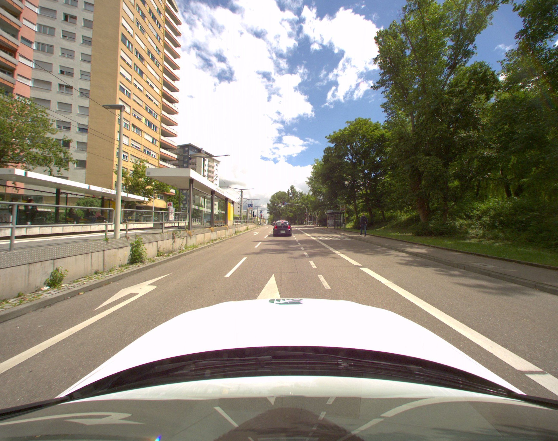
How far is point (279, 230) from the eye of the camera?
18.3 meters

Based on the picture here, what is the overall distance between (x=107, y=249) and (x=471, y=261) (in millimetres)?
11224

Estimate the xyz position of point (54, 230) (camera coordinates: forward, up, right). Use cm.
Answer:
(1245, -69, -1363)

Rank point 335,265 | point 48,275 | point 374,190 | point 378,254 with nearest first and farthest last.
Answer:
point 48,275
point 335,265
point 378,254
point 374,190

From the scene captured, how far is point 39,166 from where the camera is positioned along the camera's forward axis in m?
30.2

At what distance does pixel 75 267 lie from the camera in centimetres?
488

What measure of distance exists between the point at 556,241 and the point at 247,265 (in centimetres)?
1375

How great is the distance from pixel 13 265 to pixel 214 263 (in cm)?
435

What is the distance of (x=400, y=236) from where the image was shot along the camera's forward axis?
14369mm

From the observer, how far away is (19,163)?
78.6 ft

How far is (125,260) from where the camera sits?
644cm

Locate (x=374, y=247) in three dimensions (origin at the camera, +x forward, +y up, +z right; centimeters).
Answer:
(1108, -149, 486)

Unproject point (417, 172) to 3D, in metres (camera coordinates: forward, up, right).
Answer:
(15.33, 3.41, 9.86)

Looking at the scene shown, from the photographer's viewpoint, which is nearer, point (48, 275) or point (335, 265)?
point (48, 275)

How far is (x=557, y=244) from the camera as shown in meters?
9.28

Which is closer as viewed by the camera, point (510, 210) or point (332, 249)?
point (332, 249)

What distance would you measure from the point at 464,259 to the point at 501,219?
395 inches

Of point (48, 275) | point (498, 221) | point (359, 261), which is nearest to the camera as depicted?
point (48, 275)

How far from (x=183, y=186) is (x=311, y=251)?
30.0ft

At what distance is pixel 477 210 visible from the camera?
50.7 feet

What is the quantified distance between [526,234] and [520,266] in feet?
24.6

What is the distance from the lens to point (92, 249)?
534 cm
